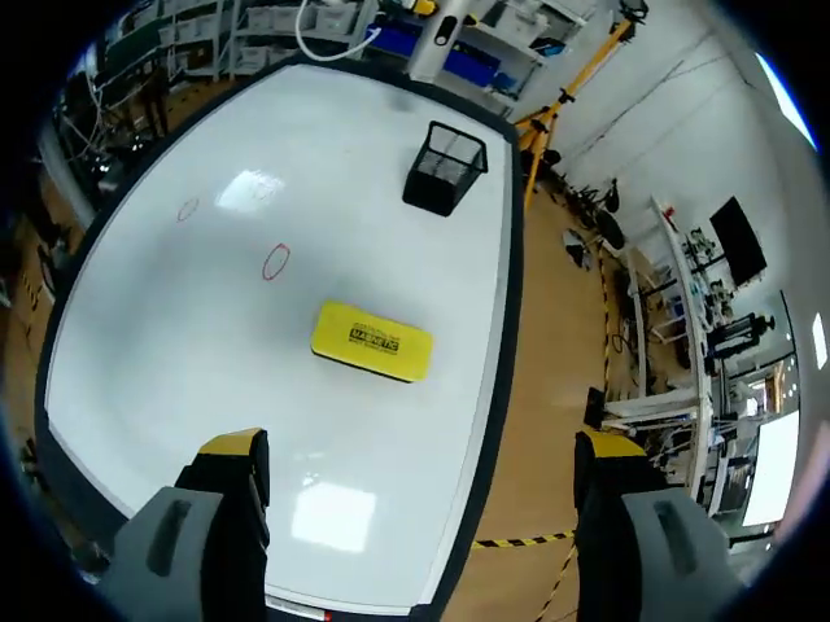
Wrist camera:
> Tell me the x, y and z of the red circle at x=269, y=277 as seen from the camera, in millimetres, with x right, y up, z forward.
(-158, 41, 249)
> Find the yellow eraser in the camera frame (x right, y up, z forward) and report its coordinates in millimetres.
(-63, -17, 237)
